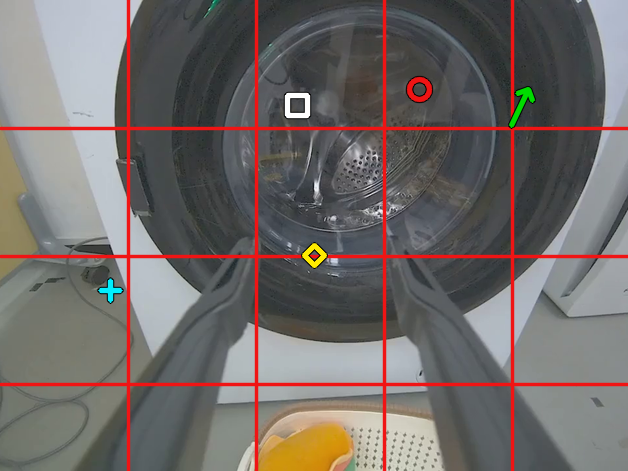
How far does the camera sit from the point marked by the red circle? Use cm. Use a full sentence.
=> Seen from the camera, the point marked by the red circle lies at a depth of 35.5 centimetres.
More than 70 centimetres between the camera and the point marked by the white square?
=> no
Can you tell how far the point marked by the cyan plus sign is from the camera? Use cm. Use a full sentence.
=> In camera coordinates, the point marked by the cyan plus sign has a depth of 90.9 centimetres.
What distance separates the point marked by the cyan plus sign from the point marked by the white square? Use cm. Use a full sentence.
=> The real-world distance between the point marked by the cyan plus sign and the point marked by the white square is approximately 83.4 centimetres.
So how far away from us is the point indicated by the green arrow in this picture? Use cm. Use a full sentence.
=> The distance from the camera to the point indicated by the green arrow is 30.3 centimetres.
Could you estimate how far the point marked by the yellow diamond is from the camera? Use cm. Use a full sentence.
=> The point marked by the yellow diamond appears at a camera distance of 45.3 centimetres.
